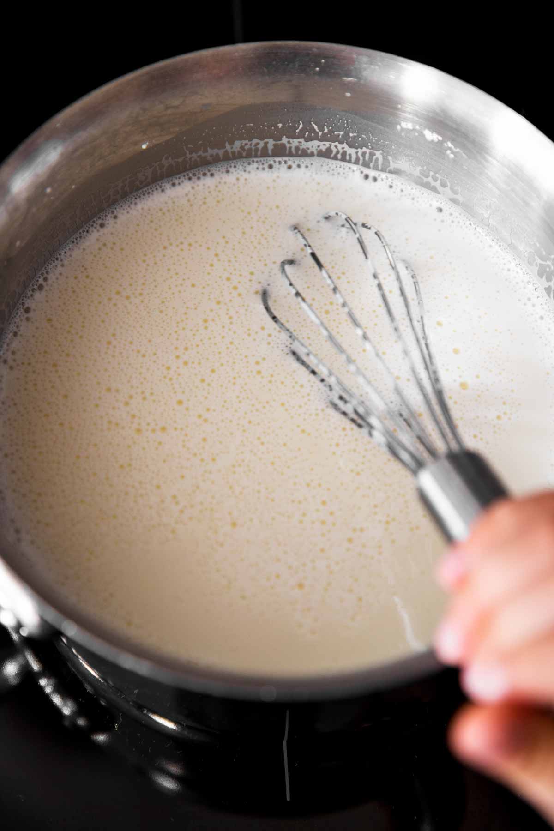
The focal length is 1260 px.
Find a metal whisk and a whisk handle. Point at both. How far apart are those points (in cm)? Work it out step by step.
Metal whisk: pixel (388, 400), depth ≈ 47.7 cm
Whisk handle: pixel (459, 491), depth ≈ 36.2 cm
Gap in the image plane ≈ 2.9 cm
Depth gap = 47.7 − 36.2 = 11.5 cm
Straight-line distance = √(gap in the image plane² + depth gap²) = √(2.9² + 11.5²) = 11.9 cm
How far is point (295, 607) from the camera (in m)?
0.434
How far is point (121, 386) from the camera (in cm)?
48.2
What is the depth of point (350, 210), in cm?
53.6
